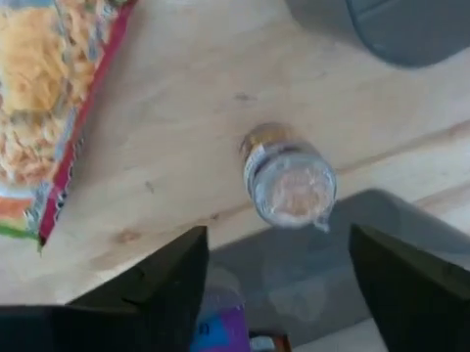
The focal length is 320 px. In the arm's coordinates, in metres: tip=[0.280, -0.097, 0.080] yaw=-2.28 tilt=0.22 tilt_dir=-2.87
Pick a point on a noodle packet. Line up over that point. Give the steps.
Noodle packet: at (11, 108)
Going straight down, the gripper lands at: (257, 190)
Error right in the image ~ -0.093 m
Error up in the image ~ 0.038 m
Image right, in the arm's axes = (cos(yaw), sin(yaw)) = (cos(-2.28), sin(-2.28)) = (-0.651, -0.759)
Image up, in the arm's axes = (-sin(yaw), cos(yaw)) = (0.759, -0.651)
Move = error right * image right + error up * image up = -0.093 * (-0.651, -0.759) + 0.038 * (0.759, -0.651) = (0.089, 0.046) m
Goal = tip + move = (0.280, -0.097) + (0.089, 0.046) = (0.369, -0.051) m
Length of the move = sqrt(0.089**2 + 0.046**2) = 0.100 m
Lined up before moving (within 0.02 m)? 0.100 >= 0.02, so no
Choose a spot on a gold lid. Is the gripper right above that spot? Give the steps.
Gold lid: at (289, 181)
Going straight down, the gripper lands at: (257, 190)
Error right in the image ~ 0.012 m
Error up in the image ~ 0.005 m
Image right, in the arm's axes = (cos(yaw), sin(yaw)) = (cos(-2.28), sin(-2.28)) = (-0.651, -0.759)
Image up, in the arm's axes = (-sin(yaw), cos(yaw)) = (0.759, -0.651)
Move = error right * image right + error up * image up = 0.012 * (-0.651, -0.759) + 0.005 * (0.759, -0.651) = (-0.004, -0.012) m
Goal = tip + move = (0.280, -0.097) + (-0.004, -0.012) = (0.276, -0.109) m
Length of the move = sqrt((-0.004)**2 + (-0.012)**2) = 0.013 m
Lined up (within 0.02 m)? 0.013 < 0.02, so yes
